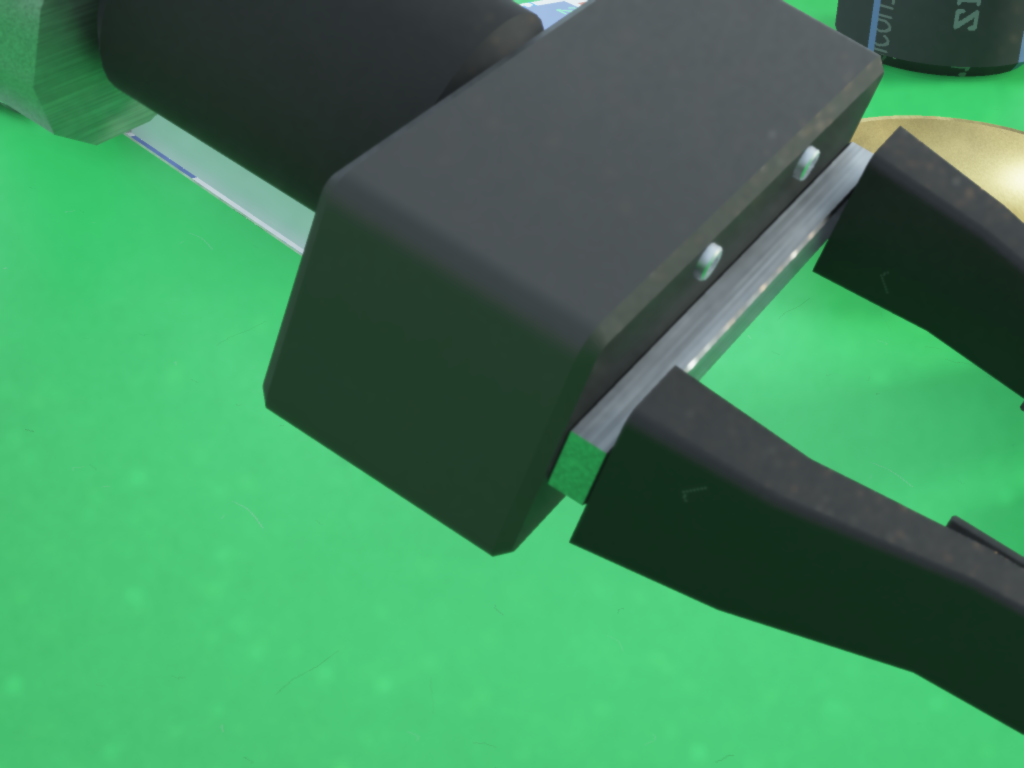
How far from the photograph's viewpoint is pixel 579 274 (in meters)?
0.24

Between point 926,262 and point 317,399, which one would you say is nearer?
point 317,399

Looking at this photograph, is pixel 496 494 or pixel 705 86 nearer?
pixel 496 494

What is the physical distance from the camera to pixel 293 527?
0.49 metres

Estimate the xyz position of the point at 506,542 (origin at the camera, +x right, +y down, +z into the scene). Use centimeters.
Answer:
(-0.1, 2.0, 25.1)

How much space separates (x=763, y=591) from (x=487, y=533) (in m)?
0.04

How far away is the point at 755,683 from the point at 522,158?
0.728ft

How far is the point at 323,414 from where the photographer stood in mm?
255

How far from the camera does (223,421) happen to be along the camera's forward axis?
0.54 m

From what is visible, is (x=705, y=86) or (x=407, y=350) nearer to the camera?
(x=407, y=350)

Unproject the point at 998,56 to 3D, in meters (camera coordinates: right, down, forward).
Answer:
(0.199, -0.134, 0.825)

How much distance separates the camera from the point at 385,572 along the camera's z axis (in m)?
0.48

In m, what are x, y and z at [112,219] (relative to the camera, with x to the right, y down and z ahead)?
(-0.130, -0.053, 0.657)

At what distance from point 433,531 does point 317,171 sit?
0.23 metres

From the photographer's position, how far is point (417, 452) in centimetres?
25.0

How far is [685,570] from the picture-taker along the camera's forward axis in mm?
244

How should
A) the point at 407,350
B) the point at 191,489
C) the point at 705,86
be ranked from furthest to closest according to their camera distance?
1. the point at 191,489
2. the point at 705,86
3. the point at 407,350

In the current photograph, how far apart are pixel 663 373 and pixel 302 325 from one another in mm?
45

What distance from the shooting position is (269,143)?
0.28 meters

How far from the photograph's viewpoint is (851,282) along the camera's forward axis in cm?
30.7

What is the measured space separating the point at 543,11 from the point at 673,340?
1.838 ft

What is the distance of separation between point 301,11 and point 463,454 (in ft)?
0.23

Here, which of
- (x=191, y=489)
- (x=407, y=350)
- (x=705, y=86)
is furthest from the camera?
(x=191, y=489)
